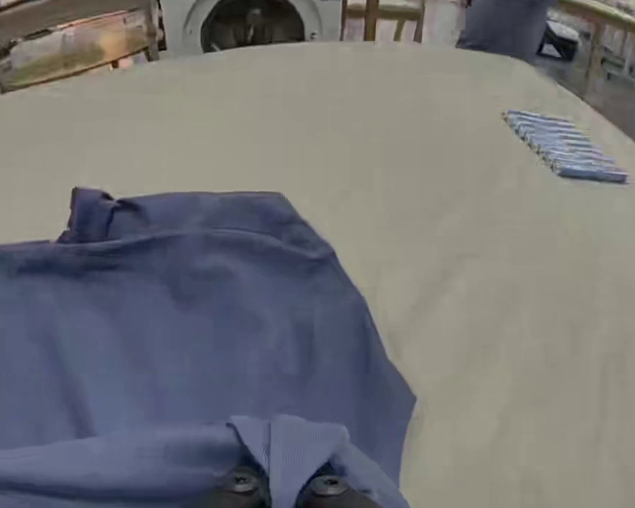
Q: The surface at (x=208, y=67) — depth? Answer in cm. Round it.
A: 72
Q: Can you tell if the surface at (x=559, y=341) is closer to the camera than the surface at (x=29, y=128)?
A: yep
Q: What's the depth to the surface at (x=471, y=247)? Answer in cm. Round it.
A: 35
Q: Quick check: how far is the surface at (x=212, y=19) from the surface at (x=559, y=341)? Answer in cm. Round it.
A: 137
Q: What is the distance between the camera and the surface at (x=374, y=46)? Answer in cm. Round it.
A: 82
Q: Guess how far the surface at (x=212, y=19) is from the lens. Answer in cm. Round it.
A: 121
